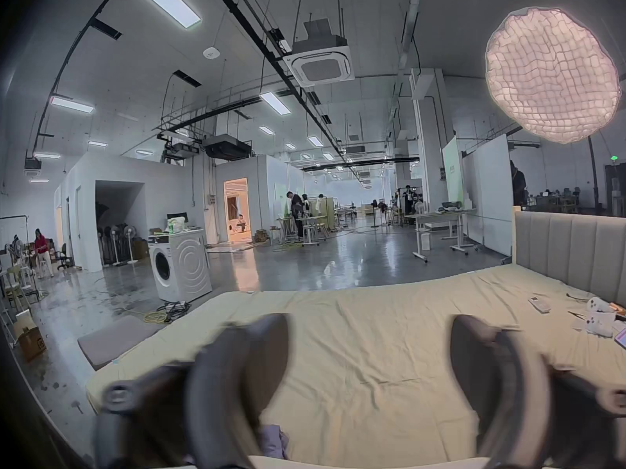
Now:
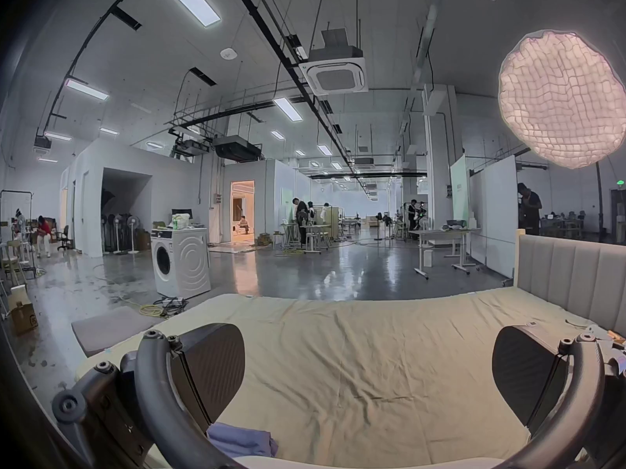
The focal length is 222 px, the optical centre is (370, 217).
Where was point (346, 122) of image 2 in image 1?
[335, 111]
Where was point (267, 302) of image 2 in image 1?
[268, 296]
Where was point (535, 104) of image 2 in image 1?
[524, 81]
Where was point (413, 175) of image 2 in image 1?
[406, 160]
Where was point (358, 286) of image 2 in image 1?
[358, 273]
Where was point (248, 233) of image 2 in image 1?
[245, 231]
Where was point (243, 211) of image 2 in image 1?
[238, 210]
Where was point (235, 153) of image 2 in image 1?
[226, 152]
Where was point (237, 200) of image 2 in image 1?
[231, 199]
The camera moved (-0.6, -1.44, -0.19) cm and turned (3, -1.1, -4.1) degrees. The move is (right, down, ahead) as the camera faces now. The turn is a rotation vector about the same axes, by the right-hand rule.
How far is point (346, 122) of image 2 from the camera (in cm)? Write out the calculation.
In image 1: (335, 111)
Lens distortion: too large to triangulate
Estimated depth: about 801.7 cm
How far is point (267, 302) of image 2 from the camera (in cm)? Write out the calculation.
In image 1: (268, 296)
Lens distortion: too large to triangulate
Estimated depth: about 116.0 cm
